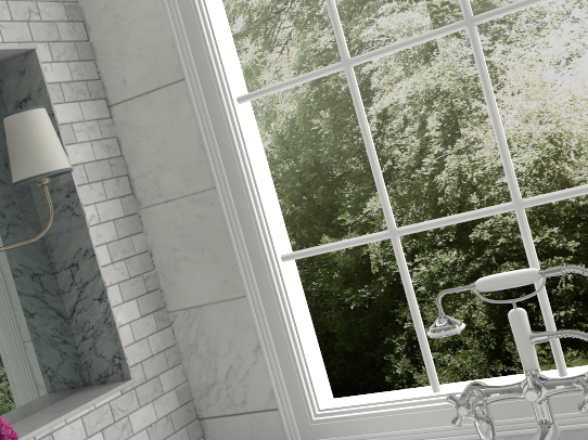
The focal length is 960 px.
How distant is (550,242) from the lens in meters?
7.79

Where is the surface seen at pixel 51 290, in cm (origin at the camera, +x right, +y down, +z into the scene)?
(-79, 23, 307)

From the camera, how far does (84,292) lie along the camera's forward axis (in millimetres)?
3061

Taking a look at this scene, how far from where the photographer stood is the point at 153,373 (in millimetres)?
3133

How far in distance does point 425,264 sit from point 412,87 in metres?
1.51

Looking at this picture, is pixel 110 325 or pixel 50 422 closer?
pixel 50 422

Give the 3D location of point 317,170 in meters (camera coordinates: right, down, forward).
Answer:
(0.21, -0.44, 8.61)

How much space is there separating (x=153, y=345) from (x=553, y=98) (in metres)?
5.25

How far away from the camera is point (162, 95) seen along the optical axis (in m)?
3.13

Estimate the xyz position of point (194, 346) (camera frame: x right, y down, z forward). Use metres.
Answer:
(-0.34, 0.43, 3.24)

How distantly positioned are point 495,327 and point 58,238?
5.67 metres

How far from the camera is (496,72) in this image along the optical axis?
7750 mm

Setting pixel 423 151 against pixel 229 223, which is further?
pixel 423 151

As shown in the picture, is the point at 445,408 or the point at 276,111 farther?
the point at 276,111

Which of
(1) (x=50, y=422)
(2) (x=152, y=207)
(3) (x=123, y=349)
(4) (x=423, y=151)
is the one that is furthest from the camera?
(4) (x=423, y=151)

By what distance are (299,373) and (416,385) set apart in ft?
18.6

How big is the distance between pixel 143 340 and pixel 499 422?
115cm

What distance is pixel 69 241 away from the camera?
3.05m

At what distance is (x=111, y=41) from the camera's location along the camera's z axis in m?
3.18

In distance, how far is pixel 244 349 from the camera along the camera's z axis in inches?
124

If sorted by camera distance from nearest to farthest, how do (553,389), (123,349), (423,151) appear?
(553,389), (123,349), (423,151)

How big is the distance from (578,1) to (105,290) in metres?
5.48

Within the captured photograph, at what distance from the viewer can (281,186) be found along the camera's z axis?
8.81m
